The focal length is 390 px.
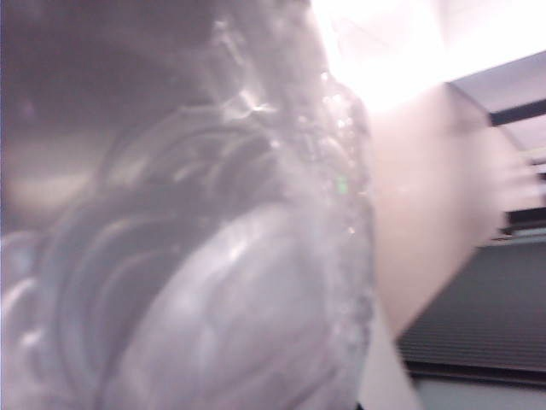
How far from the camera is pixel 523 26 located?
14.226ft

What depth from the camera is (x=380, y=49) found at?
294.8 cm

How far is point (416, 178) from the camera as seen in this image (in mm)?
3122

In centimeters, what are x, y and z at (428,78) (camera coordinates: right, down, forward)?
(152.2, -126.7, 393.5)

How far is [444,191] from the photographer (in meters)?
3.682

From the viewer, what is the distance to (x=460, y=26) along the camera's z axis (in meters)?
4.781

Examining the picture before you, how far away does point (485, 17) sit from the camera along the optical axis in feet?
15.086

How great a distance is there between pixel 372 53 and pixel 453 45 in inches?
103.49

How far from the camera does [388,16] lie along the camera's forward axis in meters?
3.270

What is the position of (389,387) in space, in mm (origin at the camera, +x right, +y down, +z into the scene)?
(111, 182, 387)

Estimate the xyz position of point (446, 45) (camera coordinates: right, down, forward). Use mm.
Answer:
(2101, -1967, 4859)

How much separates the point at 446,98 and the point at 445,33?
108.0cm

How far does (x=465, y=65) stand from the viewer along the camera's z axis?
4707mm

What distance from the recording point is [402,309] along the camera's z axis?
8.086 ft
